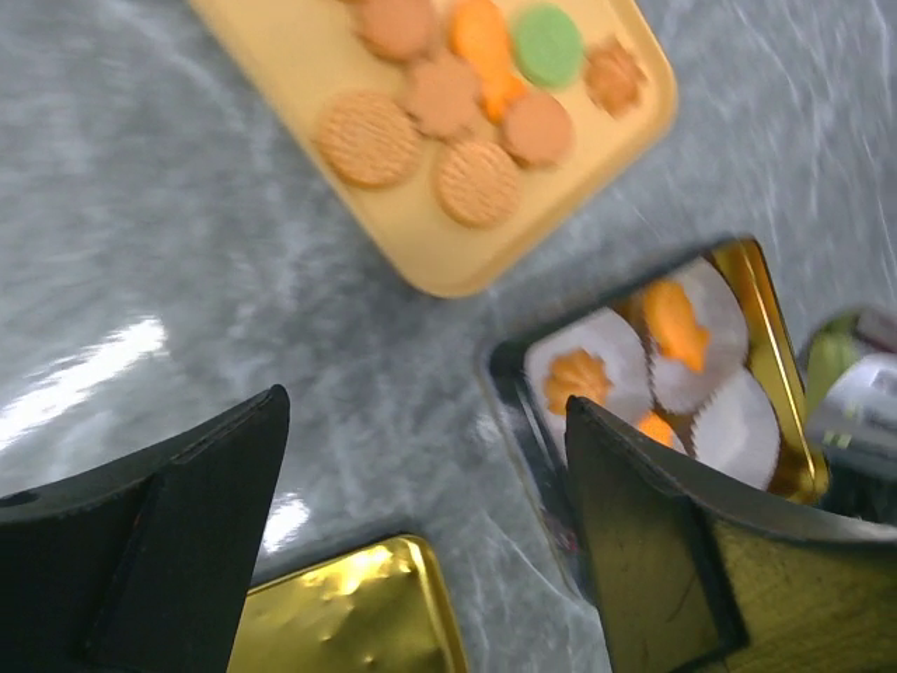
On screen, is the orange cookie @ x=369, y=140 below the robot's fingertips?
no
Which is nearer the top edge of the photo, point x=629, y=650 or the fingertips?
the fingertips
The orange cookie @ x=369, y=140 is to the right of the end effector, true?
no
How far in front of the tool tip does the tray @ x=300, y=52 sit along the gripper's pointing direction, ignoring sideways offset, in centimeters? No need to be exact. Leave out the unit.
20
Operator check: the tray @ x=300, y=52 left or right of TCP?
left
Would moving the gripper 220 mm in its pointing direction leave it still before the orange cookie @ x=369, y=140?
no
